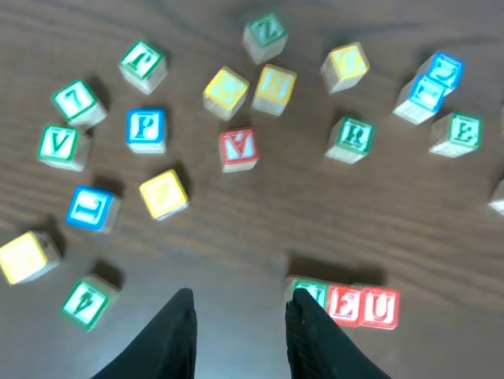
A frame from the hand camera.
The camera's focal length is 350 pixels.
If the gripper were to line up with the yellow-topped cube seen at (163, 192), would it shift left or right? Left.
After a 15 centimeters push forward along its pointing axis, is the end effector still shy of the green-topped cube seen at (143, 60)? Yes.
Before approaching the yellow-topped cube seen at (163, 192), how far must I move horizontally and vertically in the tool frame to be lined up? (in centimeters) Left by 6 centimeters, then down by 6 centimeters.
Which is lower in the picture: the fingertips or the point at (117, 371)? The point at (117, 371).
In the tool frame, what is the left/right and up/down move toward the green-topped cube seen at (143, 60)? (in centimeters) Left by 8 centimeters, then up by 3 centimeters.
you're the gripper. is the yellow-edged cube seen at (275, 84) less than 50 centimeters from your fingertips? Yes.
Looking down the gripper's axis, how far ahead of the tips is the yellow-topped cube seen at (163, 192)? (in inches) 7 inches.
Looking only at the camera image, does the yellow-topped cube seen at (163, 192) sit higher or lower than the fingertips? Higher.
